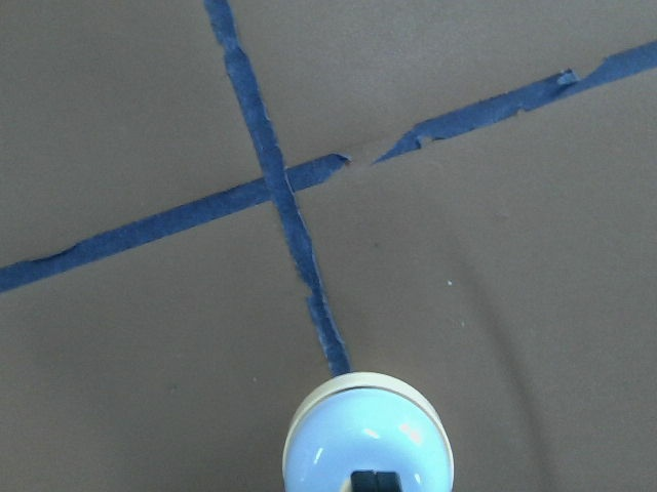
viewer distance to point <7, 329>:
0.199 meters
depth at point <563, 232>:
0.188 meters
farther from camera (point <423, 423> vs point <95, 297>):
point <95, 297>
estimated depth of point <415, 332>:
0.190 meters
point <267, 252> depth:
0.194 meters
